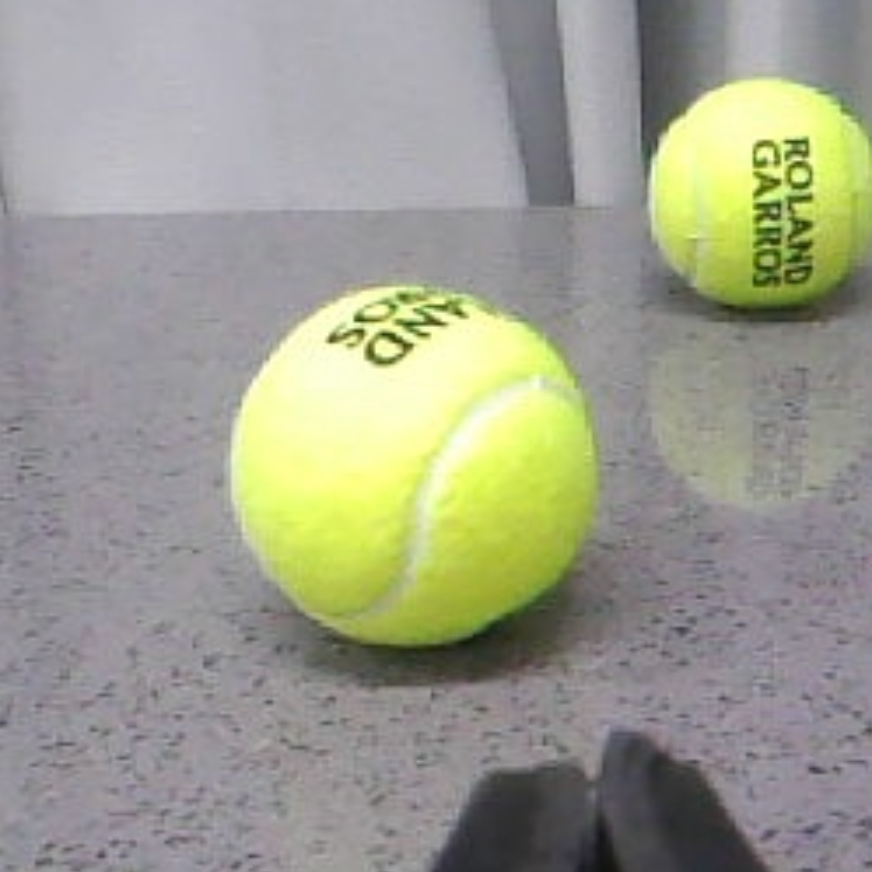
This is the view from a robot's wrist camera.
**Question:** Camera distance of the tennis ball at pixel [411, 460]? Tell me briefly.
**Answer:** Around 11.6 inches.

**Question:** Set the gripper width for the tennis ball at pixel [411, 460]: how wide is it? Answer in a sentence.
**Answer:** I'd estimate 2.6 inches.

